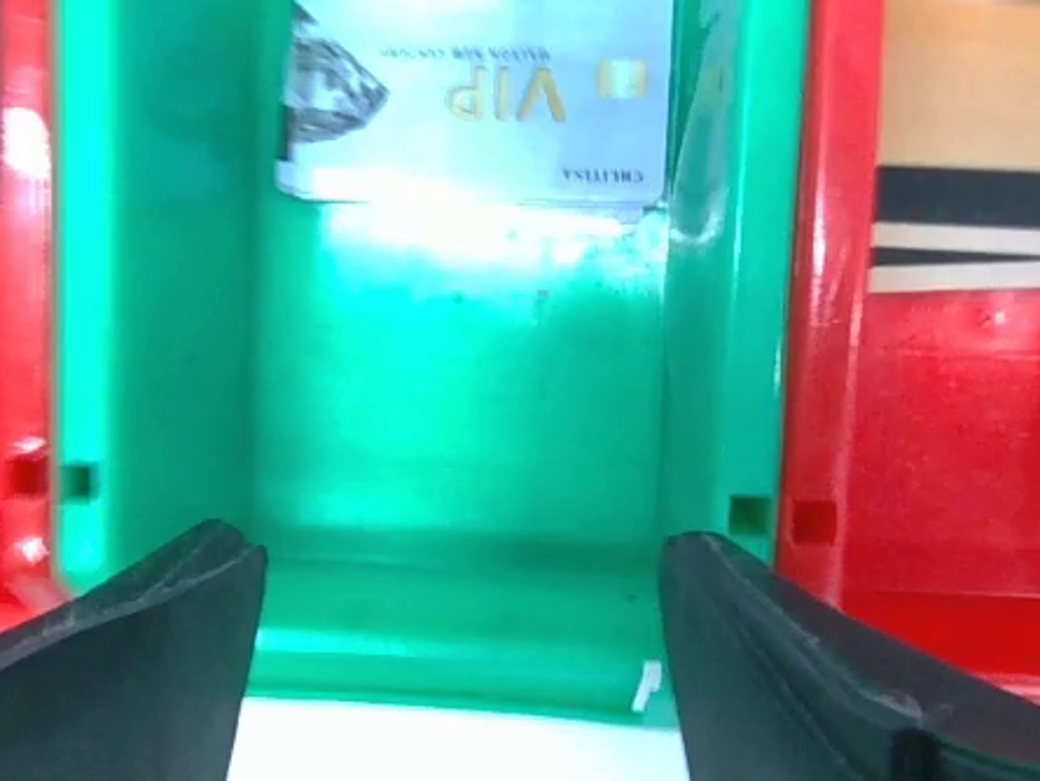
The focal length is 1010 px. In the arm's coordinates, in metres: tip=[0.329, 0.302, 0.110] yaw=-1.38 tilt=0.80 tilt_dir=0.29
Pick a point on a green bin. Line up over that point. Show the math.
Green bin: at (442, 389)
Going straight down, the gripper lands at: (503, 469)
Offset right in the image ≈ -0.016 m
Offset up in the image ≈ 0.019 m
Image right, in the arm's axes = (cos(yaw), sin(yaw)) = (cos(-1.38), sin(-1.38)) = (0.190, -0.982)
Image up, in the arm's axes = (-sin(yaw), cos(yaw)) = (0.982, 0.190)
Move = offset right × image right + offset up × image up = -0.016 × (0.190, -0.982) + 0.019 × (0.982, 0.190) = (0.016, 0.019) m
Goal = tip + move = (0.329, 0.302) + (0.016, 0.019) = (0.345, 0.321) m
Distance to move = √(0.016² + 0.019²) = 0.025 m
Lined up already (within 0.02 m)? 0.025 ≥ 0.02, so no
